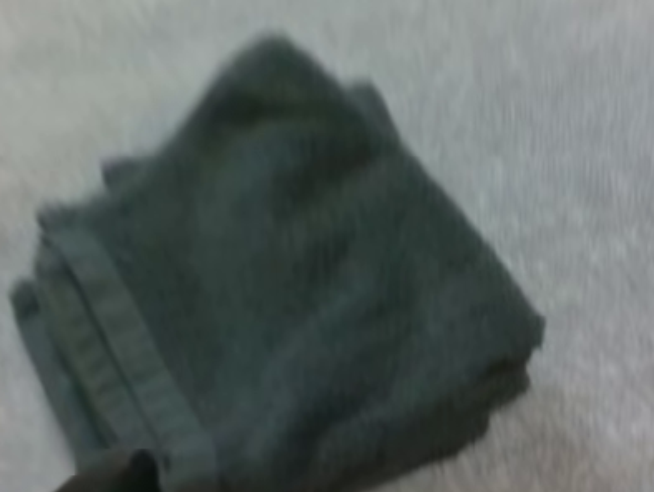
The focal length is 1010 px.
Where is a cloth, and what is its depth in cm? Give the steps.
Position in the image: (273, 311)
Edges: (75, 451), (437, 187)
Span in the image = √((437 - 75)² + (451 - 187)²) = 448 px
Physical span ≈ 15.6 cm
Distance from the camera = focal length × physical span / span in the image = 1010 × 15.6 / 448 = 35.2 cm
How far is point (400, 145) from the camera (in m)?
0.370
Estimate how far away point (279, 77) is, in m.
0.371
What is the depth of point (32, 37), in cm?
47.7
